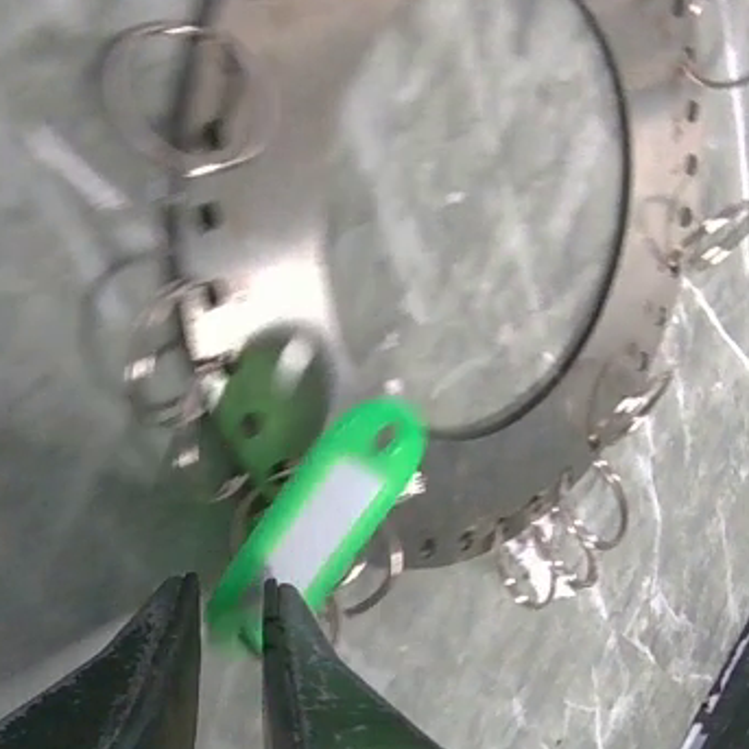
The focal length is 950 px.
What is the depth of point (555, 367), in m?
0.207
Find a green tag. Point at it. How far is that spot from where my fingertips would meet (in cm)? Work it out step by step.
Where the fingertips would meet: at (231, 599), depth ≈ 14.9 cm
Green tag: at (339, 494), depth ≈ 14.5 cm
Forward = object depth - fingertip depth = 14.5 - 14.9 = -0.4 cm
Right of the fingertips ≈ 1.7 cm
Down from the fingertips ≈ -1.7 cm
Total distance = √(forward² + right² + down²) = √((-0.4)² + 1.7² + (-1.7)²) = 2.4 cm
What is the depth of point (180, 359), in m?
0.149
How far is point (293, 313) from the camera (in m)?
0.159
